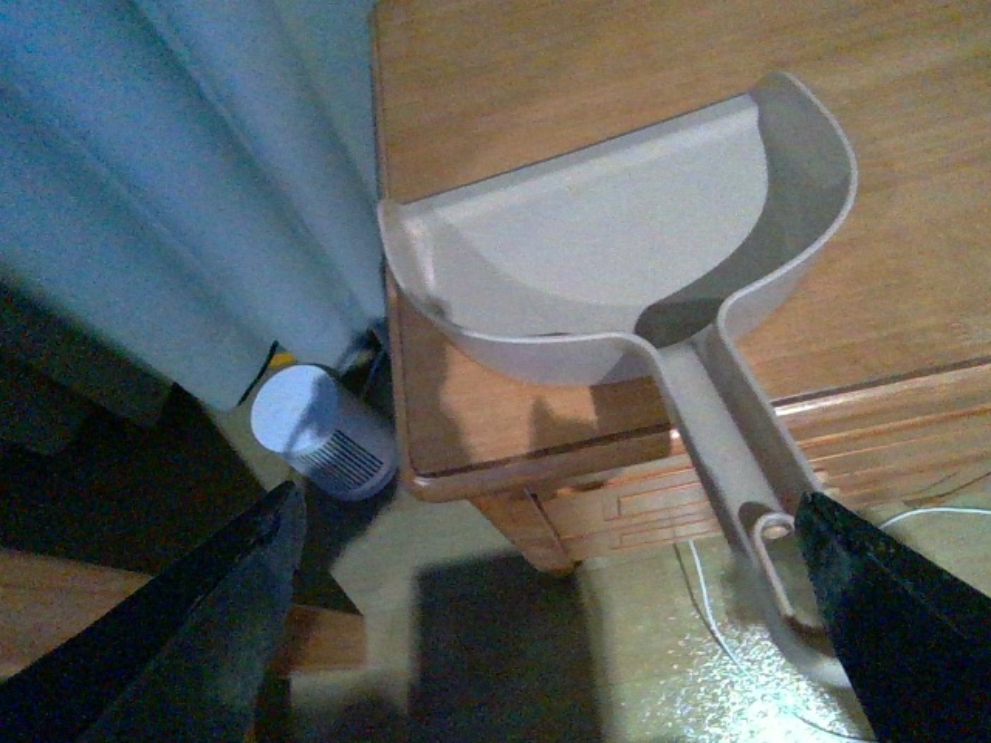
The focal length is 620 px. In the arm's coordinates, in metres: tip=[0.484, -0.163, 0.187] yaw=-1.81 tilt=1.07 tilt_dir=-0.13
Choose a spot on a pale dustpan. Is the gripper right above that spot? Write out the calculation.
Pale dustpan: pixel (620, 232)
Spot straight below the gripper: (602, 710)
Offset right in the picture ~ 0.032 m
Offset up in the picture ~ 0.210 m
Picture right, in the arm's axes = (cos(yaw), sin(yaw)) = (cos(-1.81), sin(-1.81)) = (-0.237, -0.972)
Picture up, in the arm's axes = (-sin(yaw), cos(yaw)) = (0.972, -0.237)
Move = offset right * picture right + offset up * picture up = 0.032 * (-0.237, -0.972) + 0.210 * (0.972, -0.237) = (0.197, -0.081) m
New position = tip + move = (0.484, -0.163) + (0.197, -0.081) = (0.681, -0.244) m
Distance to move = sqrt(0.197**2 + (-0.081)**2) = 0.213 m
Lined up (within 0.02 m)? 0.213 >= 0.02, so no
